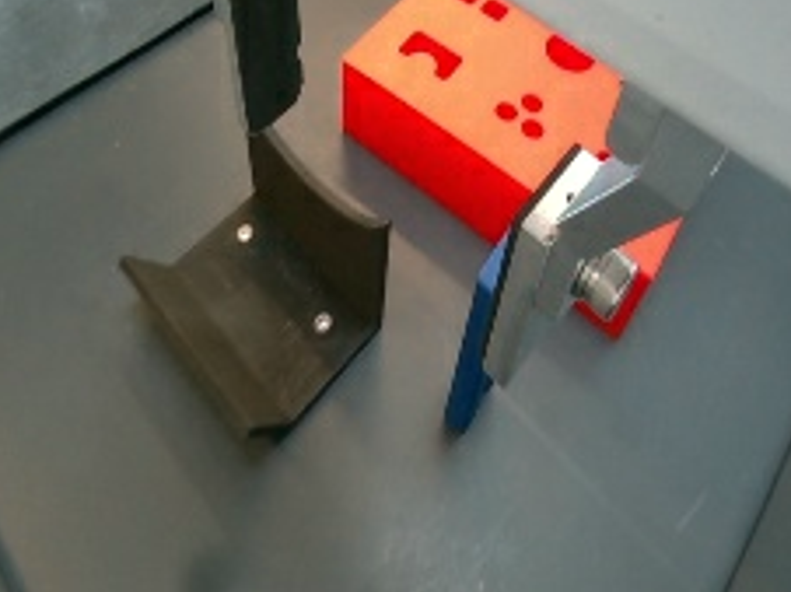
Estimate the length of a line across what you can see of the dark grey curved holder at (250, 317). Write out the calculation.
True size ≈ 11.6 cm
Opposite edges: (216, 229), (345, 362)
Size in pixels = √((345 − 216)² + (362 − 229)²) = 185 px
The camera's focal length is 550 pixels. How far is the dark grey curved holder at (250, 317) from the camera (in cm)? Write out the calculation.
Depth = focal length × true size / size in pixels = 550 × 11.6 / 185 = 34.5 cm
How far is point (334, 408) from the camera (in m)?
0.323
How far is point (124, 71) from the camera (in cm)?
45.4
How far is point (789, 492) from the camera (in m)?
0.289
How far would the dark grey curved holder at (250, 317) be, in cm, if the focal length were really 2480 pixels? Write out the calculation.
Depth = focal length × true size / size in pixels = 2480 × 11.6 / 185 = 155.5 cm
